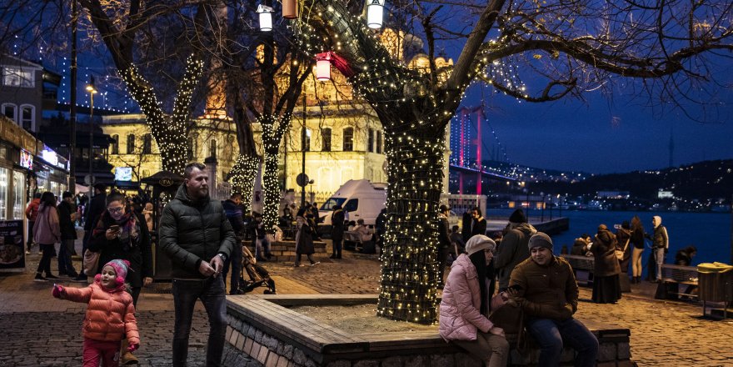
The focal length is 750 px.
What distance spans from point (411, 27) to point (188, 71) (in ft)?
30.0

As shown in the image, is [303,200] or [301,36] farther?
[303,200]

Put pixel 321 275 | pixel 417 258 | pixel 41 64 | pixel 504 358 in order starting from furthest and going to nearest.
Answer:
pixel 41 64
pixel 321 275
pixel 417 258
pixel 504 358

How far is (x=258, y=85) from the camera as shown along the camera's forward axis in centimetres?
2181

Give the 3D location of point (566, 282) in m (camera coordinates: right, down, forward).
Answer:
(1.82, 0.90, 6.85)

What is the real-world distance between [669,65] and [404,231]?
3.42m

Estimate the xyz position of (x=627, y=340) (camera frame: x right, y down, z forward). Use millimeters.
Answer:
(2597, 1561, 7500)

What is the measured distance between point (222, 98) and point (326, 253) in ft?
22.1

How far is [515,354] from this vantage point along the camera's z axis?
6785 millimetres

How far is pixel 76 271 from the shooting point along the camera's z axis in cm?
1642

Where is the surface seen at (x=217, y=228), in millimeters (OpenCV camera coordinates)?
(-1308, 399, 6633)

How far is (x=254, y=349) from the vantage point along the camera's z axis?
7.50 metres

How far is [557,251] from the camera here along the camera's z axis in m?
57.5

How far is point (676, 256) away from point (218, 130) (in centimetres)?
1872

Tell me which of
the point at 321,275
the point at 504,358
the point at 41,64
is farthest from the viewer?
the point at 41,64

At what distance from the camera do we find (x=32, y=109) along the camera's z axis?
5531 cm

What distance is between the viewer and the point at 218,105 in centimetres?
3091

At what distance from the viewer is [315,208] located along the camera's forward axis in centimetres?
3125

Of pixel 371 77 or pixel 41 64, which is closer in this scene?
pixel 371 77

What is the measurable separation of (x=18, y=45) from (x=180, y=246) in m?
8.72

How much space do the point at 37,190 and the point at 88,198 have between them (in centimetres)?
460

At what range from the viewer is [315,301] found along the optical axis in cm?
937

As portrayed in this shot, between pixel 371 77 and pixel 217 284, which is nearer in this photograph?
pixel 217 284
